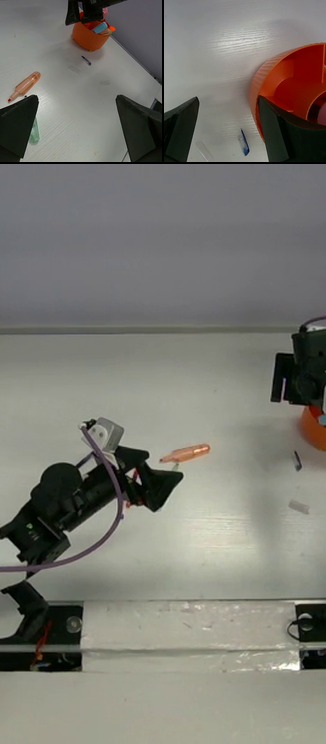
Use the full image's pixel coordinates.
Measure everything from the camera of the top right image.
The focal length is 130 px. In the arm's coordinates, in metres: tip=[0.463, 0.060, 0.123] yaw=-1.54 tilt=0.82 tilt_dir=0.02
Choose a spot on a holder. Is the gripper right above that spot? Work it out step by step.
Holder: pixel (289, 86)
Going straight down, the gripper lands at: (229, 89)
Offset right in the image ≈ 0.083 m
Offset up in the image ≈ 0.009 m
Image right, in the arm's axes = (cos(yaw), sin(yaw)) = (cos(-1.54), sin(-1.54)) = (0.031, -1.000)
Image up, in the arm's axes = (-sin(yaw), cos(yaw)) = (1.000, 0.031)
Move = offset right × image right + offset up × image up = 0.083 × (0.031, -1.000) + 0.009 × (1.000, 0.031) = (0.012, -0.083) m
Goal = tip + move = (0.463, 0.060) + (0.012, -0.083) = (0.475, -0.023) m
Length of the move = √(0.012² + (-0.083)²) = 0.084 m
Lined up (within 0.02 m)? 0.084 ≥ 0.02, so no
